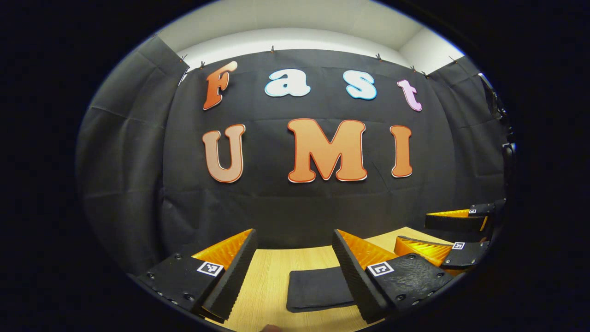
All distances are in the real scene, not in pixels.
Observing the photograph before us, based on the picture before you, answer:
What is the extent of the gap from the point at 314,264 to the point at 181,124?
3.331ft

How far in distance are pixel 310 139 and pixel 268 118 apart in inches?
8.19

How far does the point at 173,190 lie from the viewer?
0.61 metres

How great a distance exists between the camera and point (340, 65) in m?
0.61

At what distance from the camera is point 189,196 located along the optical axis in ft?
2.04

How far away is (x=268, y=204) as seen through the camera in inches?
23.52

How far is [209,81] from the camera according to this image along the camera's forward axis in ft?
2.04

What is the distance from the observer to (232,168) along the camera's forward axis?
1.986 ft

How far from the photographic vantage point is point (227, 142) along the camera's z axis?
61.1 centimetres

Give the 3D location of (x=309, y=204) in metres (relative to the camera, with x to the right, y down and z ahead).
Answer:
(0.063, 0.167, 0.601)

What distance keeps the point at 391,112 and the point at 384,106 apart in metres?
0.05

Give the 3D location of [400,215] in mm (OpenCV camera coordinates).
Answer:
(582, 287, 618)

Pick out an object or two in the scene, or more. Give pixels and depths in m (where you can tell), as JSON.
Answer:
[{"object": "dark jeans", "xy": [317, 288]}, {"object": "wooden table", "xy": [272, 277], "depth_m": 0.379}]

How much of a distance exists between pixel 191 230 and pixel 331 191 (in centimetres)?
80.0

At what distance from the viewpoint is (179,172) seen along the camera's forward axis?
61.3 centimetres
